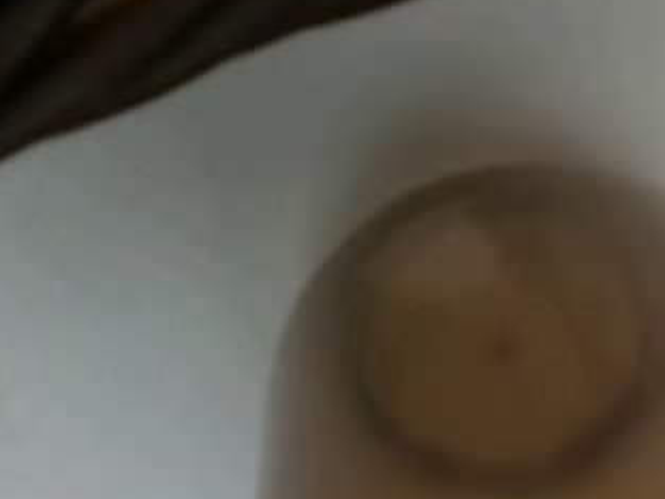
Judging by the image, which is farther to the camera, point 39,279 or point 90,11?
point 39,279

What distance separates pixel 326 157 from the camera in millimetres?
160

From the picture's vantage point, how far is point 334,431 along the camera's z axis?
0.175 m

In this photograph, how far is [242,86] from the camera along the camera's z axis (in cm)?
15.6

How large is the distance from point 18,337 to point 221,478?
3.4 cm

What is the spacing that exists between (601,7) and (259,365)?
0.201ft

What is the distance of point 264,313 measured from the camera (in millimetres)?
167

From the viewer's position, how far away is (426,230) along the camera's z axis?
0.166 m

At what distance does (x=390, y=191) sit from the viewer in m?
0.163

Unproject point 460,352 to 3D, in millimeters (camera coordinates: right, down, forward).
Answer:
(17, 14, 173)

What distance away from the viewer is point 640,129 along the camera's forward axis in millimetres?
161

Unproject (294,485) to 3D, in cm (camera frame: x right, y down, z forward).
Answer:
(-0.5, 3.2, 17.8)

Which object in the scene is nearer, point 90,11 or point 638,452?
point 90,11

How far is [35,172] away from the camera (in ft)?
0.523

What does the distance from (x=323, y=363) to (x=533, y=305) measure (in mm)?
28

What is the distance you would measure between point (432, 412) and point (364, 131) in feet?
0.135
